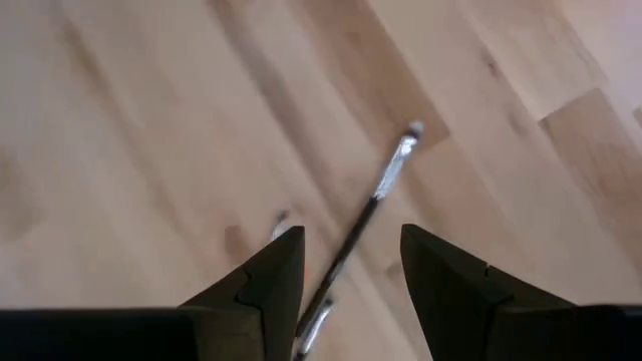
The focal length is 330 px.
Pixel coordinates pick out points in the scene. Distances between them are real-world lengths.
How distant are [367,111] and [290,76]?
0.180ft

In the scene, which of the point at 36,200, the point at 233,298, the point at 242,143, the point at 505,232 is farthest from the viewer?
the point at 36,200

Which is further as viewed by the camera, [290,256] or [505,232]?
[505,232]

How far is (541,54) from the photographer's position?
0.617 feet

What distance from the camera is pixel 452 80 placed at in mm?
195

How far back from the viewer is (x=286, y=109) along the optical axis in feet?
0.686

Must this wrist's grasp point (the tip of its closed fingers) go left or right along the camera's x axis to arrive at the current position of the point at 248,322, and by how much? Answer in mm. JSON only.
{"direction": "left", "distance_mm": 23}

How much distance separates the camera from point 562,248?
0.619 ft

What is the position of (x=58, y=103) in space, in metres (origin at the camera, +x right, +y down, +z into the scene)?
(-0.195, -0.055, 0.232)

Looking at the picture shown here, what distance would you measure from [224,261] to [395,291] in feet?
0.371

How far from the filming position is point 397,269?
0.201 m

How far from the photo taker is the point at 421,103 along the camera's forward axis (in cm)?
19.7

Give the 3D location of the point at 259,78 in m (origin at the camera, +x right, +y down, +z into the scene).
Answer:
(-0.045, -0.066, 0.211)

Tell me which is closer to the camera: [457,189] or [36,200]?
[457,189]

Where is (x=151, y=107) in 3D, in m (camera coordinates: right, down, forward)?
(-0.121, -0.050, 0.222)

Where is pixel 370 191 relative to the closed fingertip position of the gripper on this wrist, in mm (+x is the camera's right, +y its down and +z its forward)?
(16, -12, 93)

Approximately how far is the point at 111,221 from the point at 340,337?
17.7 centimetres

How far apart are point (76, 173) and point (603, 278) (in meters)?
0.348

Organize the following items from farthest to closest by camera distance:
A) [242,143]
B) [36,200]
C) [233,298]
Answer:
[36,200] > [242,143] > [233,298]

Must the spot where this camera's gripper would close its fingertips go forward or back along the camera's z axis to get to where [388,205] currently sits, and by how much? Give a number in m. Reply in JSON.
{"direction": "forward", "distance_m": 0.092}

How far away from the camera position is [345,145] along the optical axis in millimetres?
204

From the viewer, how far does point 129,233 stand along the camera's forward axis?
22.5cm

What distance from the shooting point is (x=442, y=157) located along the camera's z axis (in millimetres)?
196

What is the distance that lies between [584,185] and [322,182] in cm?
15.3

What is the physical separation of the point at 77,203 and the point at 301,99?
0.178 m

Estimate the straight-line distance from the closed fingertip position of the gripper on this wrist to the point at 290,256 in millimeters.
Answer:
36

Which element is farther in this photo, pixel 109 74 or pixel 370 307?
pixel 109 74
